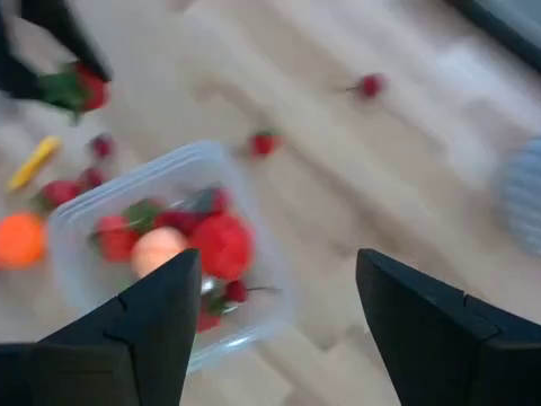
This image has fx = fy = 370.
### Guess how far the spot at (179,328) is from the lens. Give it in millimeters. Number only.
80

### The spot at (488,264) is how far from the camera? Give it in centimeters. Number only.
36.4

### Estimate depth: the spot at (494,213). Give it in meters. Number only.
0.372

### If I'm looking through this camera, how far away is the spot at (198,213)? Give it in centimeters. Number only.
33.8

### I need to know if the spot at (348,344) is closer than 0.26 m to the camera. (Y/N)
N

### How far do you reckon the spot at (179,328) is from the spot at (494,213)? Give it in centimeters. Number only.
37.9

